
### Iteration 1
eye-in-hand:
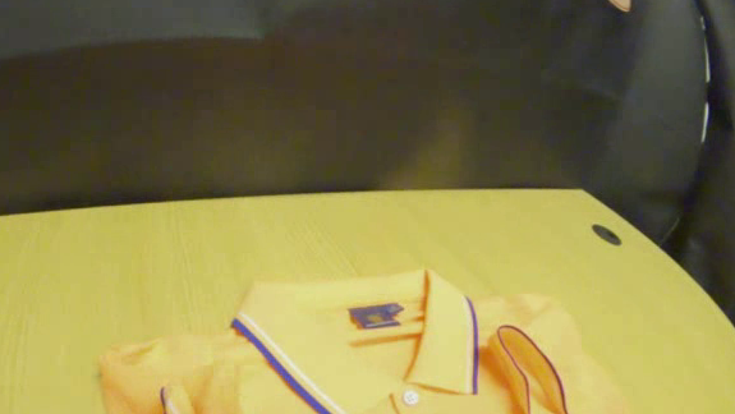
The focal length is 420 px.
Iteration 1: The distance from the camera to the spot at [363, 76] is 15.4 inches.
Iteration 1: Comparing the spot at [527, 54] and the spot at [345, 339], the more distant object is the spot at [527, 54].

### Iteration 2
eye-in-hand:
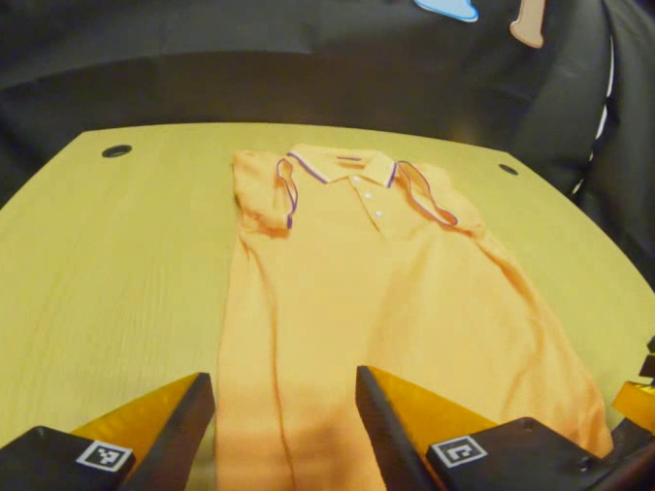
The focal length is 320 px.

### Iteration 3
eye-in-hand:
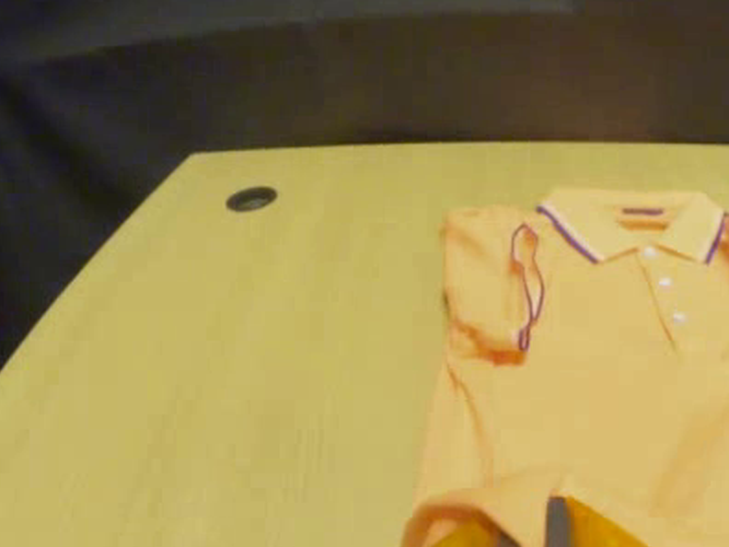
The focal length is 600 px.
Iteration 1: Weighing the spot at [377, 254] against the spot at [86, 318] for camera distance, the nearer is the spot at [86, 318].
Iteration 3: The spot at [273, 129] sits 30.3 inches from the camera.
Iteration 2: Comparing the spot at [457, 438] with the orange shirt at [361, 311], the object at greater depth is the orange shirt at [361, 311].
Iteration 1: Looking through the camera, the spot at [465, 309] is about 11.9 inches away.
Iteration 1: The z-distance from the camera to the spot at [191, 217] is 13.7 inches.
